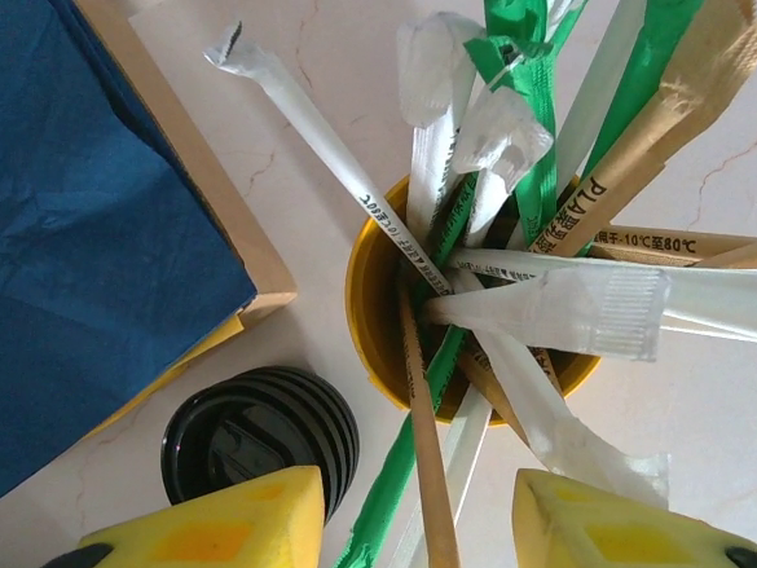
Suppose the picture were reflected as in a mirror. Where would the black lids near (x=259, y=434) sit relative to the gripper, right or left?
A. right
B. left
A

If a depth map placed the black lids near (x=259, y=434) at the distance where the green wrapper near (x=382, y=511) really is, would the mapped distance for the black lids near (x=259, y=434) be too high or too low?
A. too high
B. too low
B

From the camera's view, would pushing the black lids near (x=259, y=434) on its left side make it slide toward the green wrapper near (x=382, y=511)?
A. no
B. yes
B

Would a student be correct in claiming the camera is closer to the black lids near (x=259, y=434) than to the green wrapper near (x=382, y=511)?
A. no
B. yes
A

